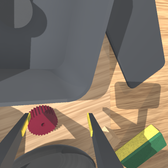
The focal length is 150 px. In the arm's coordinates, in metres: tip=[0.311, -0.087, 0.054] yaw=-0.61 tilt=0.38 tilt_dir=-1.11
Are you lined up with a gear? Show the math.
Gear: at (42, 120)
Where the gripper would land: (47, 90)
Gap right in the image ≈ -0.014 m
Gap up in the image ≈ -0.038 m
Image right, in the arm's axes = (cos(yaw), sin(yaw)) = (cos(-0.61), sin(-0.61)) = (0.820, -0.573)
Image up, in the arm's axes = (-sin(yaw), cos(yaw)) = (0.573, 0.820)
Move = gap right × image right + gap up × image up = -0.014 × (0.820, -0.573) + (-0.038) × (0.573, 0.820) = (-0.033, -0.023) m
Goal = tip + move = (0.311, -0.087) + (-0.033, -0.023) = (0.278, -0.110) m
Distance to move = √((-0.033)² + (-0.023)²) = 0.040 m
Lined up (within 0.02 m)? 0.040 ≥ 0.02, so no
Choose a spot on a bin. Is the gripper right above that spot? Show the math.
Bin: at (7, 56)
Where the gripper would land: (47, 90)
Gap right in the image ≈ -0.043 m
Gap up in the image ≈ 0.056 m
Image right, in the arm's axes = (cos(yaw), sin(yaw)) = (cos(-0.61), sin(-0.61)) = (0.820, -0.573)
Image up, in the arm's axes = (-sin(yaw), cos(yaw)) = (0.573, 0.820)
Move = gap right × image right + gap up × image up = -0.043 × (0.820, -0.573) + 0.056 × (0.573, 0.820) = (-0.003, 0.071) m
Goal = tip + move = (0.311, -0.087) + (-0.003, 0.071) = (0.308, -0.016) m
Distance to move = √((-0.003)² + 0.071²) = 0.071 m
Lined up (within 0.02 m)? 0.071 ≥ 0.02, so no
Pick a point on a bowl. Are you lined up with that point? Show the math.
Bowl: at (54, 162)
Where the gripper would land: (47, 90)
Gap right in the image ≈ 0.001 m
Gap up in the image ≈ -0.169 m
Image right, in the arm's axes = (cos(yaw), sin(yaw)) = (cos(-0.61), sin(-0.61)) = (0.820, -0.573)
Image up, in the arm's axes = (-sin(yaw), cos(yaw)) = (0.573, 0.820)
Move = gap right × image right + gap up × image up = 0.001 × (0.820, -0.573) + (-0.169) × (0.573, 0.820) = (-0.096, -0.139) m
Goal = tip + move = (0.311, -0.087) + (-0.096, -0.139) = (0.215, -0.226) m
Distance to move = √((-0.096)² + (-0.139)²) = 0.169 m
Lined up (within 0.02 m)? 0.169 ≥ 0.02, so no
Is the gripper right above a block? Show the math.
Block: at (111, 136)
Where the gripper would land: (47, 90)
Gap right in the image ≈ 0.106 m
Gap up in the image ≈ -0.109 m
Image right, in the arm's axes = (cos(yaw), sin(yaw)) = (cos(-0.61), sin(-0.61)) = (0.820, -0.573)
Image up, in the arm's axes = (-sin(yaw), cos(yaw)) = (0.573, 0.820)
Move = gap right × image right + gap up × image up = 0.106 × (0.820, -0.573) + (-0.109) × (0.573, 0.820) = (0.024, -0.150) m
Goal = tip + move = (0.311, -0.087) + (0.024, -0.150) = (0.335, -0.237) m
Distance to move = √(0.024² + (-0.150)²) = 0.152 m
Lined up (within 0.02 m)? 0.152 ≥ 0.02, so no
